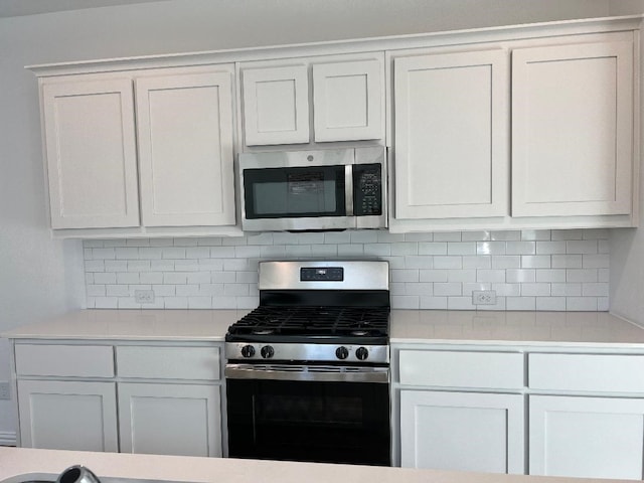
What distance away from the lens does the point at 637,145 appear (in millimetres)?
2186

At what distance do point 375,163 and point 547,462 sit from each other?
1.53m

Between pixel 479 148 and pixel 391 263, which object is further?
pixel 391 263

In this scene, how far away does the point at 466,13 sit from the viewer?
8.70 ft

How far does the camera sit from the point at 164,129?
257 centimetres

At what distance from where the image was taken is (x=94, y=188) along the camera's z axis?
2.66m

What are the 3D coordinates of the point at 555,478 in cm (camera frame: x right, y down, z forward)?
(46, 47, 95)

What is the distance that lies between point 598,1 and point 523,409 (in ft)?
6.92

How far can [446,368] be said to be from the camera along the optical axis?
84.2 inches

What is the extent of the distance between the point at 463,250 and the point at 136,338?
1.79 metres

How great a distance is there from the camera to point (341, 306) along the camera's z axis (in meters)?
2.74

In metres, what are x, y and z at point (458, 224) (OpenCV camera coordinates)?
(0.68, -0.08, 2.39)

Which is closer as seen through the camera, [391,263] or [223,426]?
[223,426]

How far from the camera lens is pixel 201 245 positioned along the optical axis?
2.96m

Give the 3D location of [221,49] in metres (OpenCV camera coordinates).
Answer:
(-0.56, -1.07, 2.69)

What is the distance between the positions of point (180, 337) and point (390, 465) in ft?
3.76

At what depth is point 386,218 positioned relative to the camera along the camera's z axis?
2.39 meters

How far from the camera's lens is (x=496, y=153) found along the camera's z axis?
2305mm

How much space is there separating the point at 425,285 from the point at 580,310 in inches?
32.9

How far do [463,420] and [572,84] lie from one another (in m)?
1.61
